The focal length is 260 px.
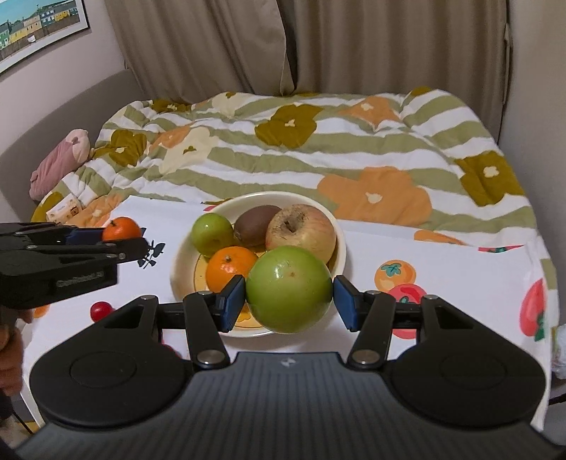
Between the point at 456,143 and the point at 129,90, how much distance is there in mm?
1762

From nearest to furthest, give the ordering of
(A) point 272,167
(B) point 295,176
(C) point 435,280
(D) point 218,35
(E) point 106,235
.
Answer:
(E) point 106,235
(C) point 435,280
(B) point 295,176
(A) point 272,167
(D) point 218,35

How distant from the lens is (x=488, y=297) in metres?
0.219

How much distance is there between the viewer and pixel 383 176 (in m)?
0.646

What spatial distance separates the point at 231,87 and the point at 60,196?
1.011 metres

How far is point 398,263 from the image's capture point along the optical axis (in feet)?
0.913

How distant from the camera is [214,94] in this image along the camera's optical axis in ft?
4.490

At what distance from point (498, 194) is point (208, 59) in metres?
1.415

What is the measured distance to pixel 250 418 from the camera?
1.51 inches

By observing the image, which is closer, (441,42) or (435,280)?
(435,280)

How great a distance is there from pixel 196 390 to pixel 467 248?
0.333 m

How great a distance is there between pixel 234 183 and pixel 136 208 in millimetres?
366

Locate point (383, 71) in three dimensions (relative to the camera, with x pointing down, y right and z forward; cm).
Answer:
(-68.0, 44.6, 102.6)

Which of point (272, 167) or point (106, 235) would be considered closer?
point (106, 235)

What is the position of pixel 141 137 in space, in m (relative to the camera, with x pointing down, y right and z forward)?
(-0.389, -0.693, 1.080)

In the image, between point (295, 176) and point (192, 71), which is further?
point (192, 71)

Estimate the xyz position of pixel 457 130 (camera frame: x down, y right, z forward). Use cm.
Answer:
(-29.7, 57.5, 71.5)

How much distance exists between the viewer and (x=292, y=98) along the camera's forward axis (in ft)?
3.654

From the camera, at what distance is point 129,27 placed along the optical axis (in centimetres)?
109.6

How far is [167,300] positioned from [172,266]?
49mm

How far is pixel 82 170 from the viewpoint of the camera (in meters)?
0.890

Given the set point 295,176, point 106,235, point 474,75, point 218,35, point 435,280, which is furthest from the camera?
point 218,35

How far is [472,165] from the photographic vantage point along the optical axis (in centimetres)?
63.0
